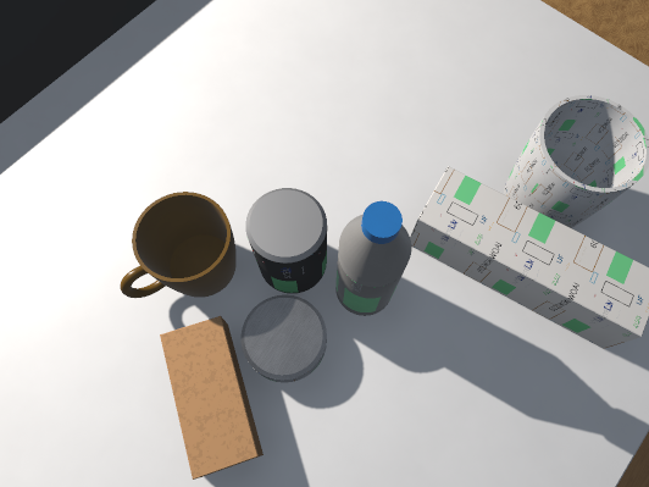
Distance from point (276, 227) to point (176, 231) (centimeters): 14.5
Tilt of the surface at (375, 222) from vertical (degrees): 90
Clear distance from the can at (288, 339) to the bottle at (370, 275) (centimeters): 2.8
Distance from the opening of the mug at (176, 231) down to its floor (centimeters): 8.2
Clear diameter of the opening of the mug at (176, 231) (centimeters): 8.4
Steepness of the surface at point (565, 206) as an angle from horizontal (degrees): 88
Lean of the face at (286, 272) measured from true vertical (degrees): 0
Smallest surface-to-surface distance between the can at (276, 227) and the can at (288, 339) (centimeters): 0.9
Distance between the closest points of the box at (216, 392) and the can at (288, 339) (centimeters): 1.0
